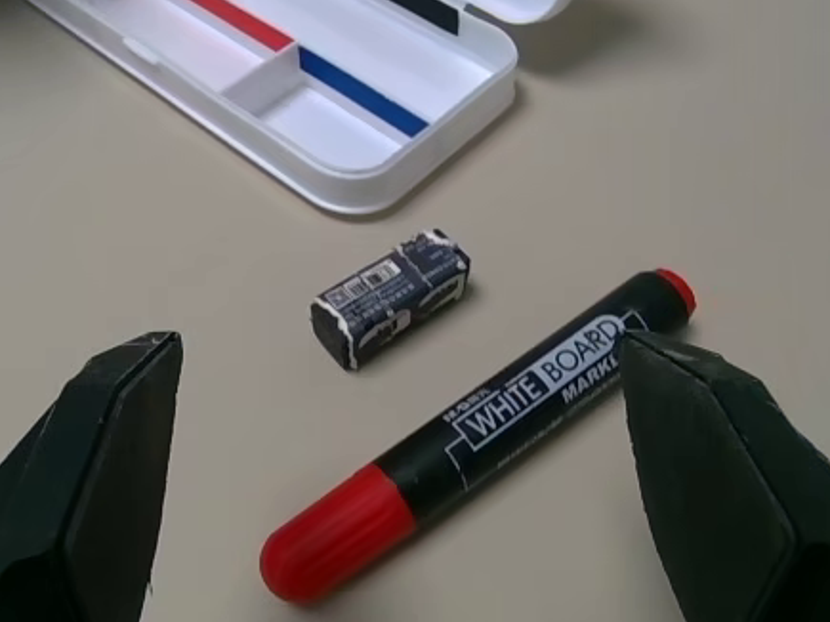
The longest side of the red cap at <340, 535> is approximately 3 cm.
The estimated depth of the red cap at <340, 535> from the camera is 16 cm.
